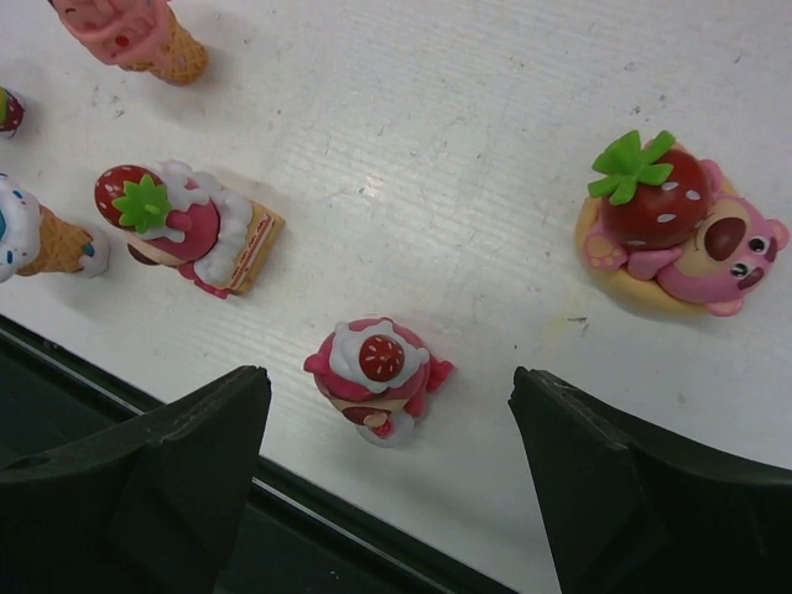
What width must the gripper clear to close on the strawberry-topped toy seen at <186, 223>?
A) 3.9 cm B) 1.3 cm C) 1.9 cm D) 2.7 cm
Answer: A
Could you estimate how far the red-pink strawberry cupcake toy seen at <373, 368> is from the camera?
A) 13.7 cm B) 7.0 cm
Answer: A
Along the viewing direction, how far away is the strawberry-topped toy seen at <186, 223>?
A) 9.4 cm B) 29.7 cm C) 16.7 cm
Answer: C
